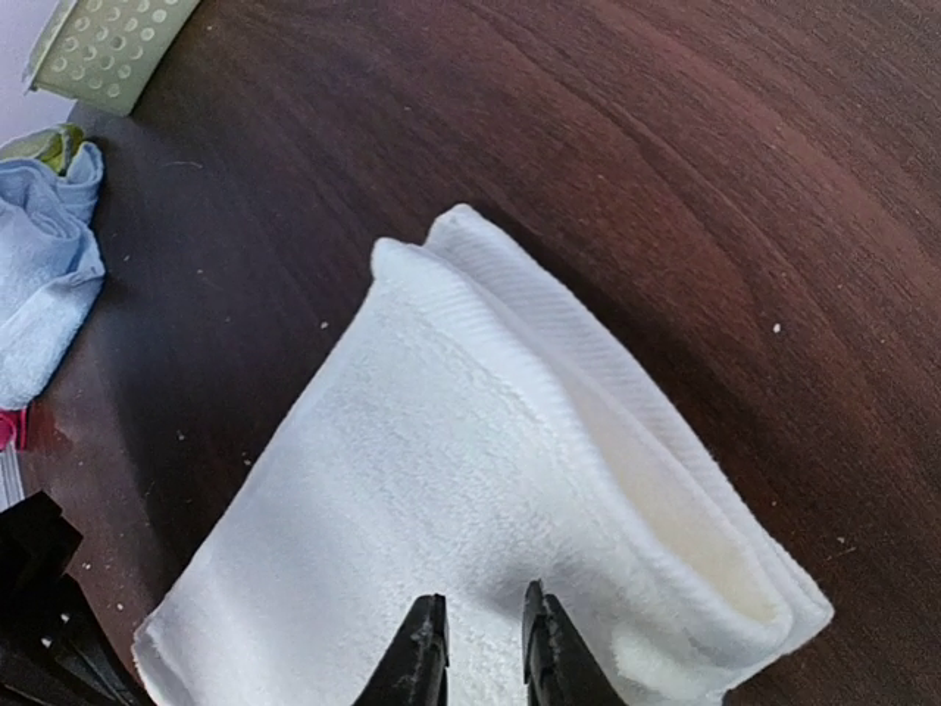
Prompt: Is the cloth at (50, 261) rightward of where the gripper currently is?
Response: nope

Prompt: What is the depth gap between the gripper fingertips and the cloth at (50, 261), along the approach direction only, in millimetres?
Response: 177 mm

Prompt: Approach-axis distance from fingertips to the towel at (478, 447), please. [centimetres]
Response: 3.6 cm

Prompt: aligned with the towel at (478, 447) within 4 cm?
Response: yep

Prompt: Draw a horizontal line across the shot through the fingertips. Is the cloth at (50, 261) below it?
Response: nope

